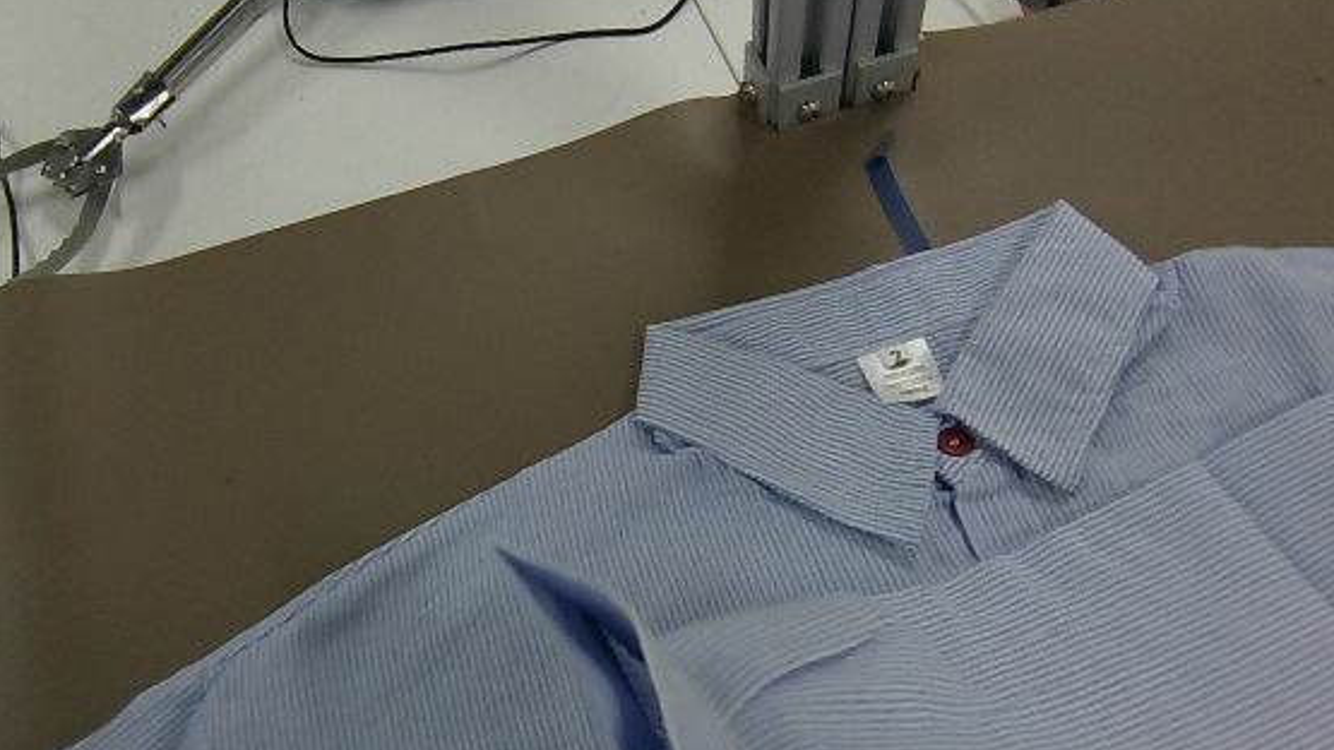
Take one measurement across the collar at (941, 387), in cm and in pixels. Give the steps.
Real size ~ 15.7 cm
Edge pixels: (717, 455), (1141, 328)
Size in the image = sqrt((1141 - 717)**2 + (455 - 328)**2) = 443 px
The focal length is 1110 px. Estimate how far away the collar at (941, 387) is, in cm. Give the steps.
Depth = focal length * real size / size in the image = 1110 * 15.7 / 443 = 39.3 cm
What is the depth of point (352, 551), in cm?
39.3
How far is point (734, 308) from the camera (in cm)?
42.2
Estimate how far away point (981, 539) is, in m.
0.365
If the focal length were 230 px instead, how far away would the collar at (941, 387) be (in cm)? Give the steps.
Depth = focal length * real size / size in the image = 230 * 15.7 / 443 = 8.2 cm
